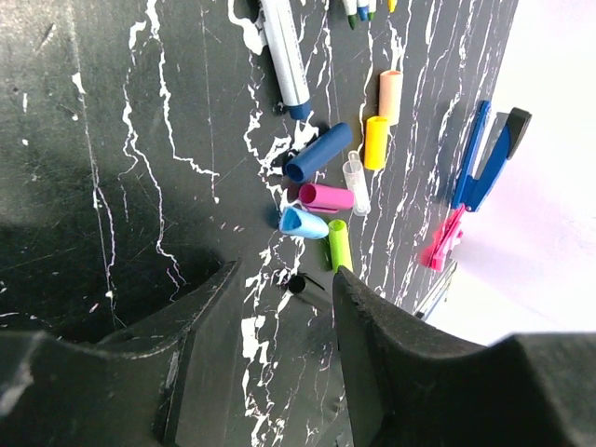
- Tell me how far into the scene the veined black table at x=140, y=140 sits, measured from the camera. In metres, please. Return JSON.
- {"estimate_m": 0.102}
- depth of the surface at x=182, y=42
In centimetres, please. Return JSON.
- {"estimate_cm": 10.3}
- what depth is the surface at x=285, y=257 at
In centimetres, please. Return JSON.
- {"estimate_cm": 18.5}
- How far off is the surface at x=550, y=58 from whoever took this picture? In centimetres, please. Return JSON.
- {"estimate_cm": 51.3}
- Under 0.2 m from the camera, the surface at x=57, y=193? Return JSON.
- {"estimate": true}
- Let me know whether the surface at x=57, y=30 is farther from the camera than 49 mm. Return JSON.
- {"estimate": true}
